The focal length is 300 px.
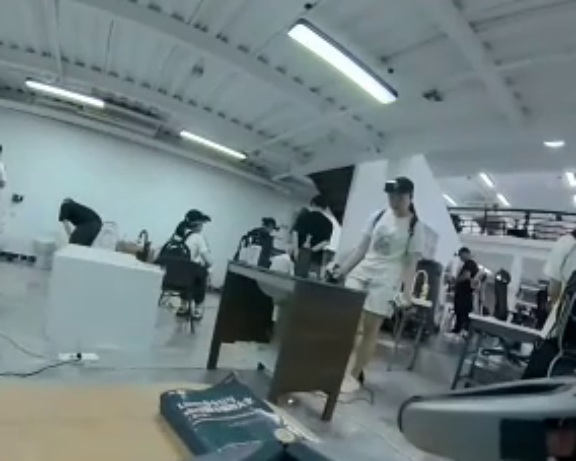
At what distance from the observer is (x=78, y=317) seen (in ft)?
5.630

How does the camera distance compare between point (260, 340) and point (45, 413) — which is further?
point (260, 340)

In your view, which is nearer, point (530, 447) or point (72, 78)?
point (530, 447)

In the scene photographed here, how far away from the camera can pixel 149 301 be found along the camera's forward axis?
1.993m

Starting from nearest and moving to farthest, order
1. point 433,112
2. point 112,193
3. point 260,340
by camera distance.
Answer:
point 260,340 < point 433,112 < point 112,193

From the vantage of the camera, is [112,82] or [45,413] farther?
[112,82]

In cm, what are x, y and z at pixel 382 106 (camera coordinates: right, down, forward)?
(110.1, -149.3, 357.3)

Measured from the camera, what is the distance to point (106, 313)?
1.822 metres

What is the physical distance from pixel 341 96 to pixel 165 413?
12.348ft

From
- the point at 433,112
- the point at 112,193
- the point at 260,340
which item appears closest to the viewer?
the point at 260,340

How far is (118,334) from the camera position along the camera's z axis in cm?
186.3

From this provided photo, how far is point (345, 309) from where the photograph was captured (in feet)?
4.833

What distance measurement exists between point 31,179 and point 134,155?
1667 mm

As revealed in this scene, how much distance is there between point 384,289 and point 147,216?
420.5 centimetres

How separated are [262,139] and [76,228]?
10.501 feet

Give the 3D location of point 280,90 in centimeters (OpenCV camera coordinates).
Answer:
(-7.5, -156.8, 339.8)

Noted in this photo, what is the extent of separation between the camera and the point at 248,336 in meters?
1.954

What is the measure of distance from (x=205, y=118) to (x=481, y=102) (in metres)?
3.647

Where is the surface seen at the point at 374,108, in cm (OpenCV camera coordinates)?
(102.3, -148.8, 364.5)

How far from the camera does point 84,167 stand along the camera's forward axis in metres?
4.370

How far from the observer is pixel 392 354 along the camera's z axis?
313.7cm

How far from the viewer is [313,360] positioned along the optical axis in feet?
4.543

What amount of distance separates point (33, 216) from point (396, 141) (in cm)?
545.9
